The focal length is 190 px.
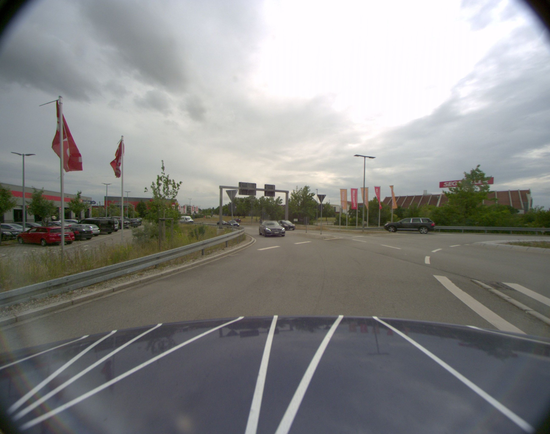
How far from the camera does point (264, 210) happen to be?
7729cm

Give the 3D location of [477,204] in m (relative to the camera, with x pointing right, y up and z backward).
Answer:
(30.86, 2.21, -29.57)

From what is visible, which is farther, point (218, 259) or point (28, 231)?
point (28, 231)

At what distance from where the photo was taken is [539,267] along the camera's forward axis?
655 cm

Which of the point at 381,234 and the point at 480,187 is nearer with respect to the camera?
the point at 381,234

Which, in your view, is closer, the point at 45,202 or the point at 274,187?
the point at 45,202

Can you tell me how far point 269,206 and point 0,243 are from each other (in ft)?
168

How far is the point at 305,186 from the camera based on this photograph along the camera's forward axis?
169 feet

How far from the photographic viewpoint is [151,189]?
998cm

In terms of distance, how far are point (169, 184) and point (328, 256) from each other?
9602 mm

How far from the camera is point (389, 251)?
918cm

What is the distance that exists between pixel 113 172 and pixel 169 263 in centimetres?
1321

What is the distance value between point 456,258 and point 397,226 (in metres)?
15.0

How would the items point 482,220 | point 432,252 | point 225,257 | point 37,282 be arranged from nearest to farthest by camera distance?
point 37,282 < point 225,257 < point 432,252 < point 482,220

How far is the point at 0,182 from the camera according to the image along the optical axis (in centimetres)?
1534

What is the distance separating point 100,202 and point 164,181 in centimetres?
3253

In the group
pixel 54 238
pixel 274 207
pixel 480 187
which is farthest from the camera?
pixel 274 207

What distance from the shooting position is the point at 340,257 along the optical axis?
7975mm

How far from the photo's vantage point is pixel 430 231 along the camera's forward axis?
2030 centimetres

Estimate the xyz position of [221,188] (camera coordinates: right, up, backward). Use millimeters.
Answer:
(-8443, 4741, -29814)

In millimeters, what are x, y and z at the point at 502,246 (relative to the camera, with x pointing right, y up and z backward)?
(12024, -1476, -10235)

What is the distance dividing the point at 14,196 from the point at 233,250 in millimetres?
20119

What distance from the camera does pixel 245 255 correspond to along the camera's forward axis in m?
8.29
